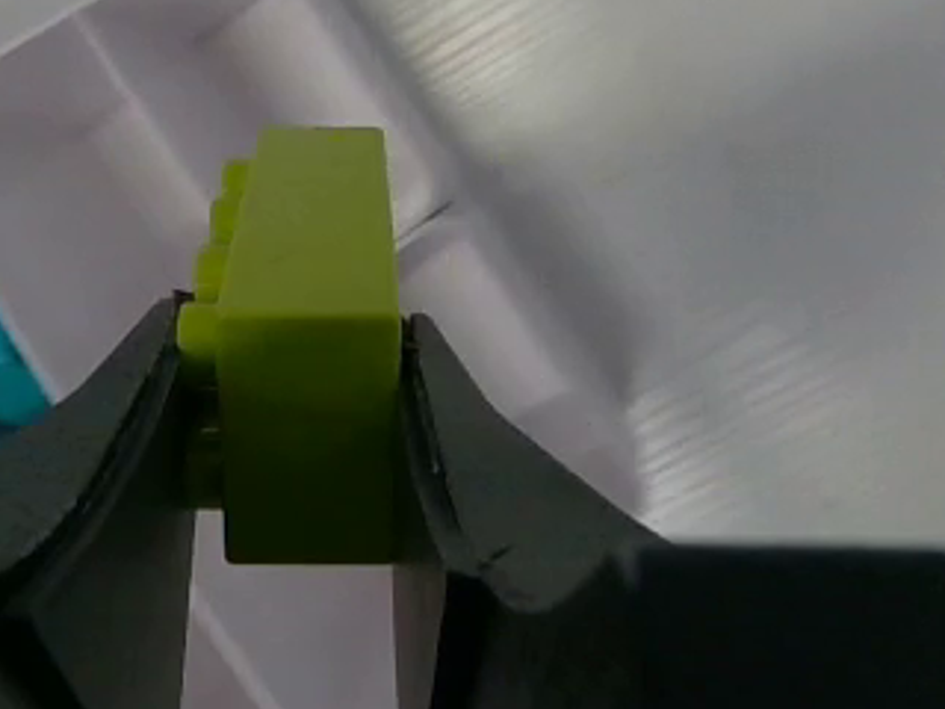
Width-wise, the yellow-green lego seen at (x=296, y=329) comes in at 24 millimeters.
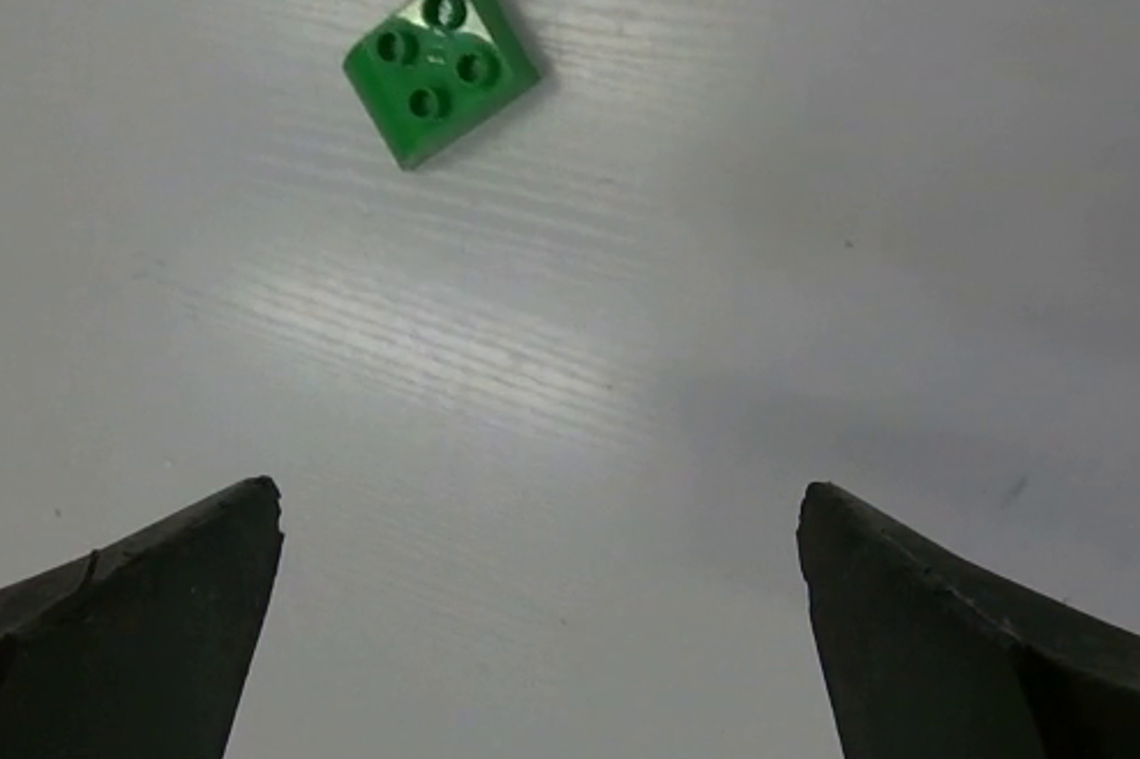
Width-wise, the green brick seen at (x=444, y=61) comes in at 45 millimeters.
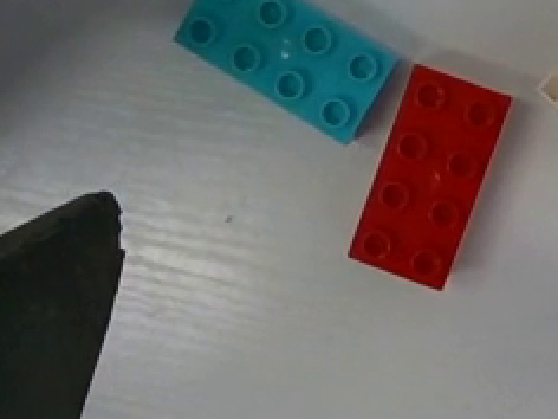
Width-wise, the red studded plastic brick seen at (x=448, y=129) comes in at 31 millimeters.
